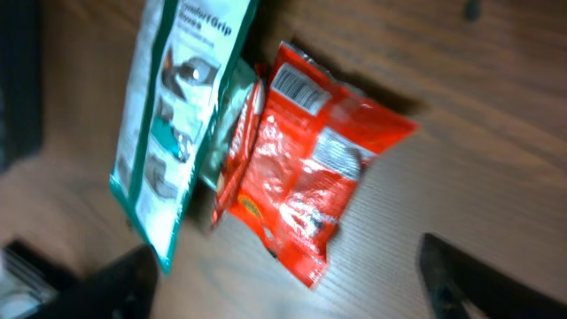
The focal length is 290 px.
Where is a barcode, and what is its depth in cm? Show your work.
Pixel: (294, 85)
Edges: (277, 74), (323, 105)
Size in the image = √((323 - 277)² + (105 - 74)²) = 55 px
Actual size ≈ 4.0 cm
Depth = focal length × actual size / size in the image = 290 × 4.0 / 55 = 21.1 cm
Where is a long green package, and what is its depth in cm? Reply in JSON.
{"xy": [193, 30], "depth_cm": 19.4}
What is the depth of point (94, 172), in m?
0.354
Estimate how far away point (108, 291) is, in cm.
6.7
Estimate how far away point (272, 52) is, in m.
0.229
